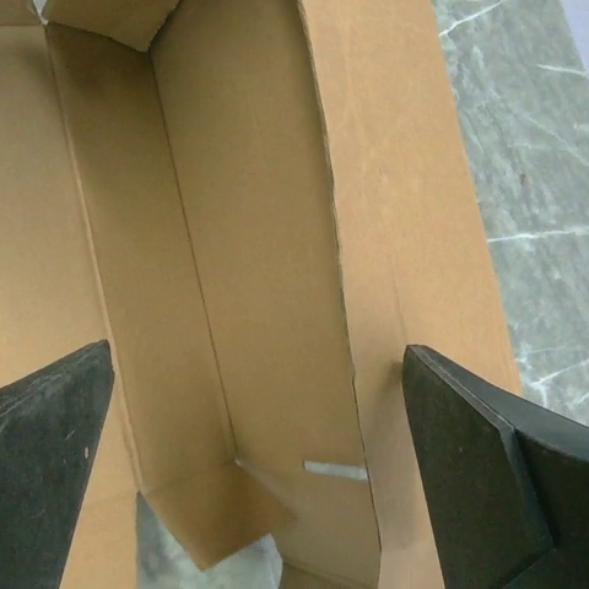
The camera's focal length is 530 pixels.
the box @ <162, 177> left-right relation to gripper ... left
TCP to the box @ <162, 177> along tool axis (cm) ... 16.3
